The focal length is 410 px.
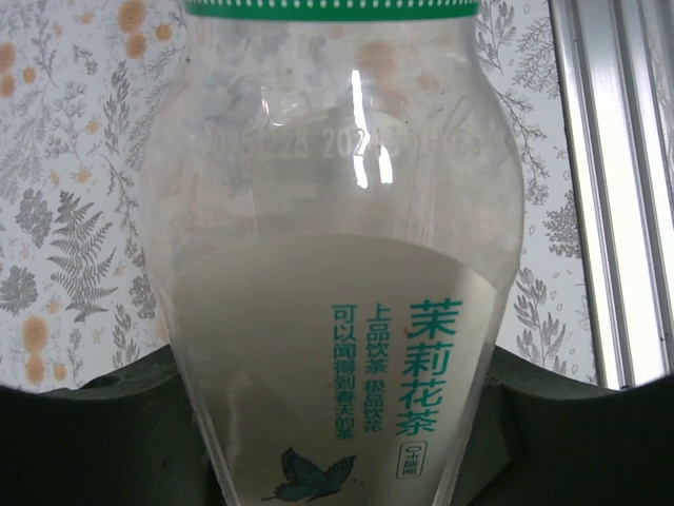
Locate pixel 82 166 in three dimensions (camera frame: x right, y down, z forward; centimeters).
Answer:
(-29.2, -10.3, 47.8)

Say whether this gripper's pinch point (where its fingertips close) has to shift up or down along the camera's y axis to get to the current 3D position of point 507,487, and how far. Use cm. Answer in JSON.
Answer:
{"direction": "down", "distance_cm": 2.0}

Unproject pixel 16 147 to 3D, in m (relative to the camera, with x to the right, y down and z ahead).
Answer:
(-0.397, -0.134, 0.512)

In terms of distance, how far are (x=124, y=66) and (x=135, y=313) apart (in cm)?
28.2

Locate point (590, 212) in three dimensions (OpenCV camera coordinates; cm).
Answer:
(20.2, -3.3, 32.1)

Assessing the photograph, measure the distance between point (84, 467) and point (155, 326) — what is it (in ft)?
1.345

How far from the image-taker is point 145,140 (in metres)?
0.455

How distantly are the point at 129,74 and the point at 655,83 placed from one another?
0.511 metres

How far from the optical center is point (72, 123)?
1.600 feet

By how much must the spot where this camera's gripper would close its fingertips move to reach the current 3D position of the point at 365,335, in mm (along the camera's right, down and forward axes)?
(3, -8, -96)

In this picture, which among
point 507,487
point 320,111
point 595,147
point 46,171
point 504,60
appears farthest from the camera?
point 46,171

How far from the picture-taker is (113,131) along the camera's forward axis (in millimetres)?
468

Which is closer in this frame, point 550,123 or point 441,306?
point 441,306

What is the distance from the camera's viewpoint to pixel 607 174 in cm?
32.0

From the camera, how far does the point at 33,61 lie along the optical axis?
1.690 ft

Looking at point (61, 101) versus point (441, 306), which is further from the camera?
point (61, 101)

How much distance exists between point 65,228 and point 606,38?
1.871 feet

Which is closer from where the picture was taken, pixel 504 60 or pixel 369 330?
pixel 369 330

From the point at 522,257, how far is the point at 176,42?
420 mm

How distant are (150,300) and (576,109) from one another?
438 millimetres

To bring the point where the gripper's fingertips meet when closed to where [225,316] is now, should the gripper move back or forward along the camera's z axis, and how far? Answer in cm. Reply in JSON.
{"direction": "back", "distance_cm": 9.3}

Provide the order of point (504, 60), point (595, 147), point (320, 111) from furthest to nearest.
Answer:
point (504, 60) > point (595, 147) > point (320, 111)

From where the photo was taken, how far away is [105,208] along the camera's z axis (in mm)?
462

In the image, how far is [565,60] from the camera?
33.5cm

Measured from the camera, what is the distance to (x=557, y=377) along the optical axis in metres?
0.081

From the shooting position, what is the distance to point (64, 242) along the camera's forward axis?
476 mm

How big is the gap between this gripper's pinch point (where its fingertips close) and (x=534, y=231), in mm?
247
